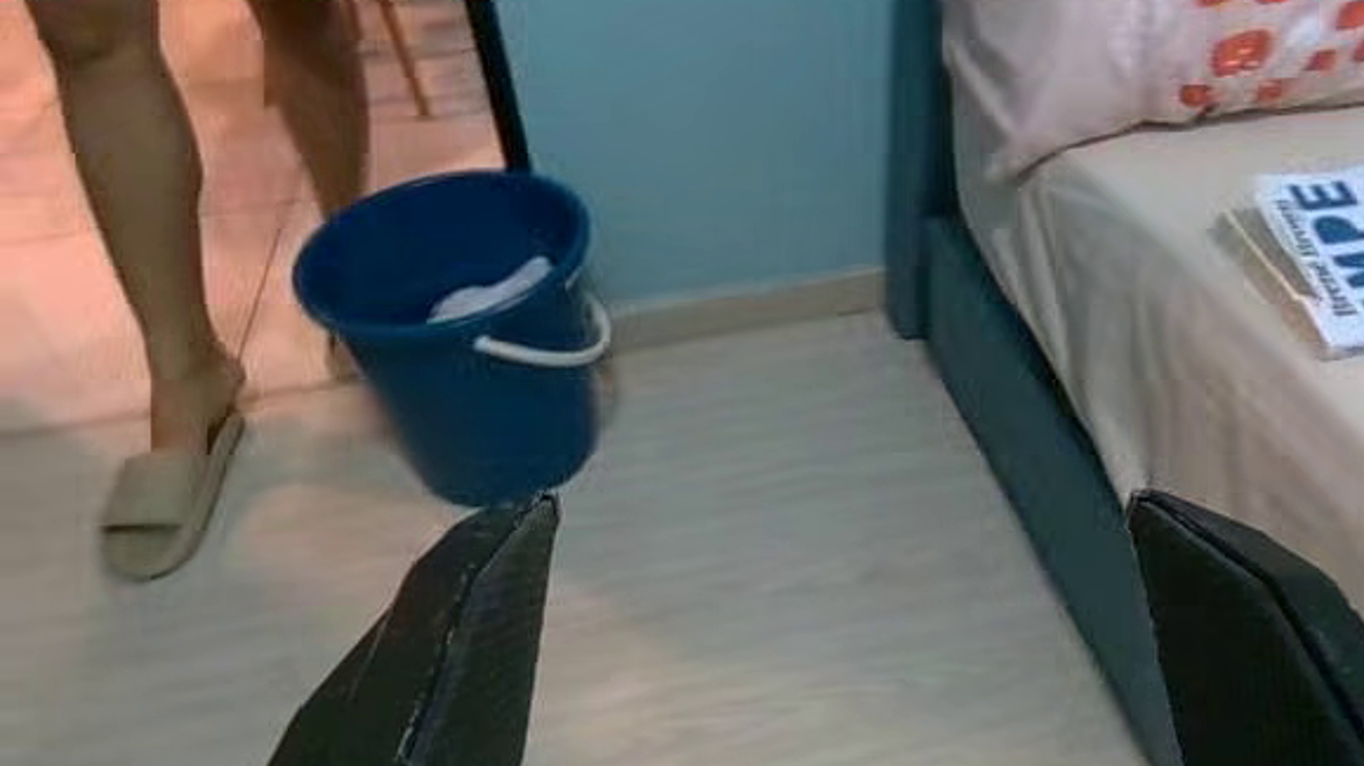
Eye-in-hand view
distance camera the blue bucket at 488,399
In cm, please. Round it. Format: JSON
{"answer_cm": 93}
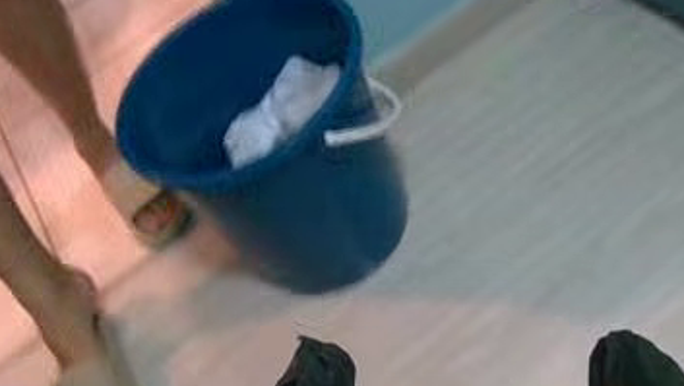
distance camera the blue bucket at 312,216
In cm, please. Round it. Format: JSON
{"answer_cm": 87}
